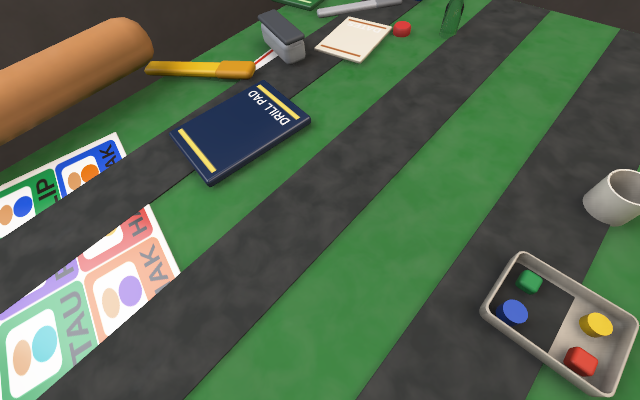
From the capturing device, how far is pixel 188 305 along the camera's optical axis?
1.294ft

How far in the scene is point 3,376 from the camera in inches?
14.41

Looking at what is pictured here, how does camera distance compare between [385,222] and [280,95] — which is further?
[280,95]

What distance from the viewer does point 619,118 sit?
1.672 ft

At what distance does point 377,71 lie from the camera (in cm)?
63.6

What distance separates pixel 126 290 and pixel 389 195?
39.9cm

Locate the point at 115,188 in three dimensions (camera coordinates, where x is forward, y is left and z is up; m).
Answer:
(0.512, 0.348, 0.020)

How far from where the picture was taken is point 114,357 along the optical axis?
1.204 feet

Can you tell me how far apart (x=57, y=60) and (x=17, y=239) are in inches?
12.07

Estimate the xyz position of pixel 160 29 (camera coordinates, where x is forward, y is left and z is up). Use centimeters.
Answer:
(171.9, 91.1, 97.3)

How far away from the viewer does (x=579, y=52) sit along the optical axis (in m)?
0.619

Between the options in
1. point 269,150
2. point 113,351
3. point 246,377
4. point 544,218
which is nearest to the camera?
point 246,377

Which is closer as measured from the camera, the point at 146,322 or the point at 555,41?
the point at 146,322

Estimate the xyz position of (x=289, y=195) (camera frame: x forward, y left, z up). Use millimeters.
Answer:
(477, 48, 7)

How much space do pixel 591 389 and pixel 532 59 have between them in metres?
0.597

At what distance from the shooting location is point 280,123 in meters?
0.544

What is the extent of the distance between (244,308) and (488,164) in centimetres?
42.8

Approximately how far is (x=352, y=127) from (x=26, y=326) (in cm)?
55.7

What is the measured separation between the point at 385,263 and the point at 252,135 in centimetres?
31.5

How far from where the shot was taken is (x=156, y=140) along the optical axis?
56.9cm

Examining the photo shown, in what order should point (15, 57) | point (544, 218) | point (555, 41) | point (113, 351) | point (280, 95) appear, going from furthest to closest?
point (15, 57) > point (555, 41) > point (280, 95) > point (544, 218) > point (113, 351)

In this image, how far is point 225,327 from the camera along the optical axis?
376 mm

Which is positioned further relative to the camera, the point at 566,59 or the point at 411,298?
the point at 566,59
